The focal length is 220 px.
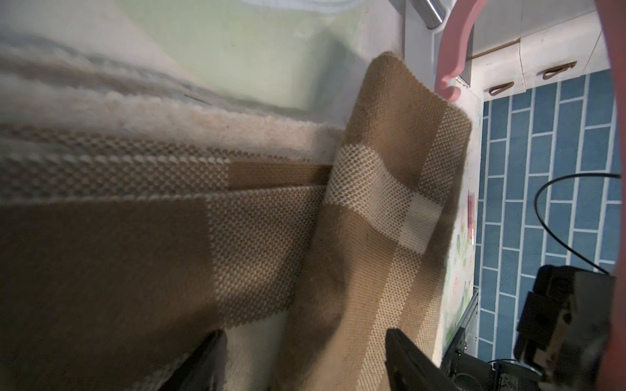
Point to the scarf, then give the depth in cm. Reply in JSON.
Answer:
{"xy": [389, 189], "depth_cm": 12.0}

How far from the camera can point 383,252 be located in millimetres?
123

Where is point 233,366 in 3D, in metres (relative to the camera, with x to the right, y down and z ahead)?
(-0.032, 0.065, 0.097)

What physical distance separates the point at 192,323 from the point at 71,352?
0.106ft

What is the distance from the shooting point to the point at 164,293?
0.08m

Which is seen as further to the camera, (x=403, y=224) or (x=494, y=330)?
(x=494, y=330)

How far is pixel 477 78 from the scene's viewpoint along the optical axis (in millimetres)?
382

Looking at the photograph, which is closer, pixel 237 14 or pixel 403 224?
pixel 237 14

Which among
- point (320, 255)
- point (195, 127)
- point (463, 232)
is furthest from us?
point (463, 232)

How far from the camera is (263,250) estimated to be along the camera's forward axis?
102 mm

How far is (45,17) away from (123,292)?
0.252ft

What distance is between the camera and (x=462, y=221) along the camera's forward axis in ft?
1.54

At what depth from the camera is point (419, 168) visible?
0.419 feet

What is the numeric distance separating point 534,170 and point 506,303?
0.35m

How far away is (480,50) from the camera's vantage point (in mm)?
360

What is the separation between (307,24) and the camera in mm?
125

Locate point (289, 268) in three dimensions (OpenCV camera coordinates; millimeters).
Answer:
(-8, 29, 113)

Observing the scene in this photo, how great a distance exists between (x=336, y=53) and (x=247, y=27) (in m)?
0.07
